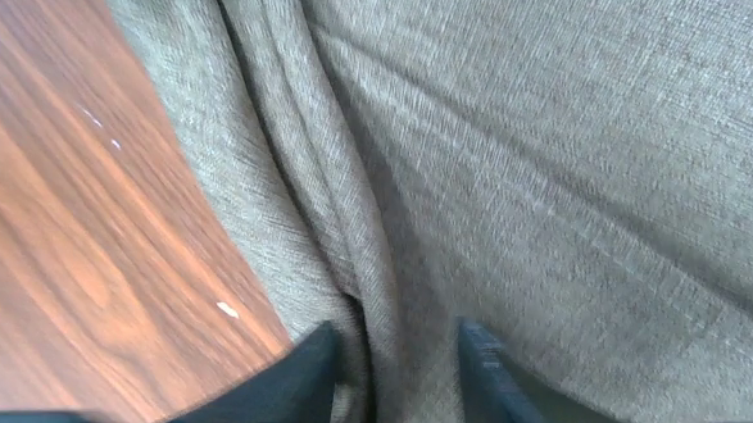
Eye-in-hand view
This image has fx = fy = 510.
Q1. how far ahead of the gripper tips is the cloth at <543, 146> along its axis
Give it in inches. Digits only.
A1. 1.2

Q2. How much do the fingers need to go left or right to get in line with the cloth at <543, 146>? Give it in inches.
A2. right: 1.6

